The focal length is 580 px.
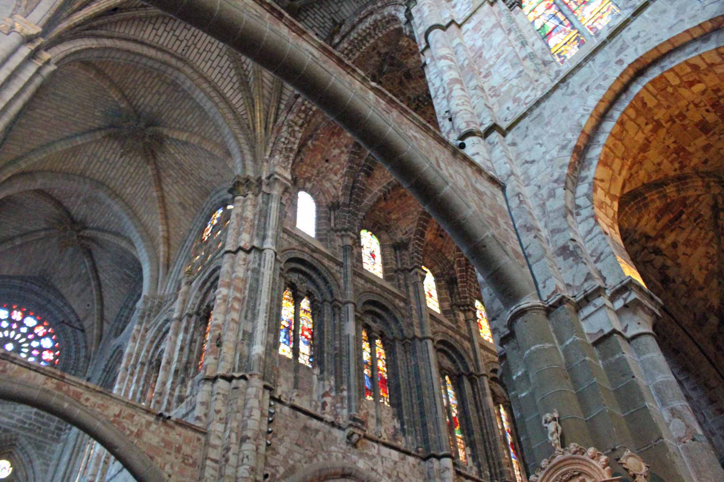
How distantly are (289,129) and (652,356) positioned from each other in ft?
33.6

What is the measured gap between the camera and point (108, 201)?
14539mm

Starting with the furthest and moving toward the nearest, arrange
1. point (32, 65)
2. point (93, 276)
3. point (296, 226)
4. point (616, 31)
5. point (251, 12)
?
point (93, 276) > point (296, 226) > point (32, 65) > point (616, 31) > point (251, 12)

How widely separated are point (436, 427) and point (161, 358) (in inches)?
230

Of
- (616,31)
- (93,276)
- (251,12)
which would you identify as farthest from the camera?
(93,276)

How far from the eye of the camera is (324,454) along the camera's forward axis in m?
8.83

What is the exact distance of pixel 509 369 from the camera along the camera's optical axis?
4762 mm

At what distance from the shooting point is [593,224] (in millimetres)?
4953

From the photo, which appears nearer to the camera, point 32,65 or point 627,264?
point 627,264

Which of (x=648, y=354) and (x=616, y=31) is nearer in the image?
(x=648, y=354)

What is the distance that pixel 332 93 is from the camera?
5188 millimetres

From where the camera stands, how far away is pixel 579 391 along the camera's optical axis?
3967 mm

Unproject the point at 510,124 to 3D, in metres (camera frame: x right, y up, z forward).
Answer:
(1.64, 1.29, 6.40)

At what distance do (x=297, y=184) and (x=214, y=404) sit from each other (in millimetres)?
6675

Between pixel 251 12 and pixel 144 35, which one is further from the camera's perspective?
pixel 144 35

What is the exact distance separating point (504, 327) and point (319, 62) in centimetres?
283

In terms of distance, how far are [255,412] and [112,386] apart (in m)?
9.03

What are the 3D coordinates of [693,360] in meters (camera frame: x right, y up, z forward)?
(4.12, -1.49, 7.20)

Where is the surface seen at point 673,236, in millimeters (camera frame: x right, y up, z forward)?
(3553, 50, 6613)

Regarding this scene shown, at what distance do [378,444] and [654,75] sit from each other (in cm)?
697

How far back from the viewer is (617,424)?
3.74m

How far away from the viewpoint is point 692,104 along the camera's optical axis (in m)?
5.38

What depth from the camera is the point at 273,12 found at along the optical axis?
202 inches
